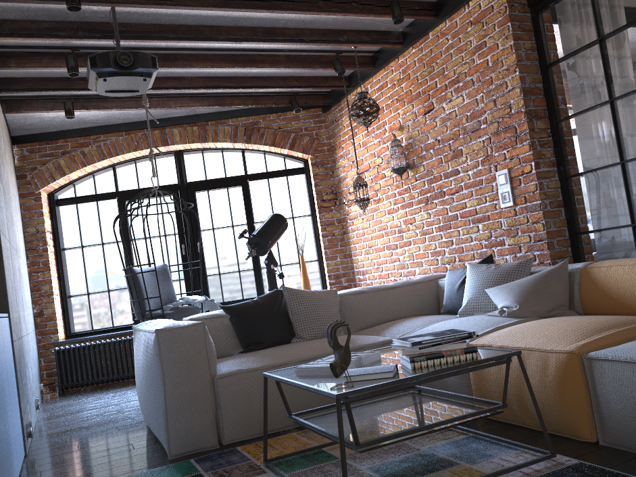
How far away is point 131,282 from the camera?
4.89m

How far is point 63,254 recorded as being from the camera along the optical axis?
6573 millimetres

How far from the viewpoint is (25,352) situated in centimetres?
435

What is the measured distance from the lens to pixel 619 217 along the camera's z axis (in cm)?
362

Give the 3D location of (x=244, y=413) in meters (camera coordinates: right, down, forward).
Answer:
(-0.38, 0.90, 3.08)

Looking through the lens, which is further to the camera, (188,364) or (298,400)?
(298,400)

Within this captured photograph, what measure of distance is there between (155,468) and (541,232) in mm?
2738

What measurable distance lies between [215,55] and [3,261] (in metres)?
2.39

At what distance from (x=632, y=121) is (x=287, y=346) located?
239cm

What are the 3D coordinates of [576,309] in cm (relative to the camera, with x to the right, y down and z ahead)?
(139, 38, 323)

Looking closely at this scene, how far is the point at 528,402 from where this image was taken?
252 centimetres

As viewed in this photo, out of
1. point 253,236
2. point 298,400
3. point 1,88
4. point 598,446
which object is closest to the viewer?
point 598,446

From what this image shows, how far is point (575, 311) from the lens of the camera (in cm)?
324

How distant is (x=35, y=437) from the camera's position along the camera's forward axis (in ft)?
13.1

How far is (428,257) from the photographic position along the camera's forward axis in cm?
515

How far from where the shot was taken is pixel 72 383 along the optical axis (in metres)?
6.00

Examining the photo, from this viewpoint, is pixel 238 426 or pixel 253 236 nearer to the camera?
pixel 238 426

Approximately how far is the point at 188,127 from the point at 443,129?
299 centimetres

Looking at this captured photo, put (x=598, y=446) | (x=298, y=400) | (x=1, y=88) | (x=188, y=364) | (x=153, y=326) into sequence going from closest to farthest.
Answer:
1. (x=598, y=446)
2. (x=188, y=364)
3. (x=298, y=400)
4. (x=153, y=326)
5. (x=1, y=88)

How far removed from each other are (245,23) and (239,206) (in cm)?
4031

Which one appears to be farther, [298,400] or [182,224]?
[182,224]

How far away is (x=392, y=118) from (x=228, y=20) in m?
1.76

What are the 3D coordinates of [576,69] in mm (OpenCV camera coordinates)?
(1623, -1062, 3782)
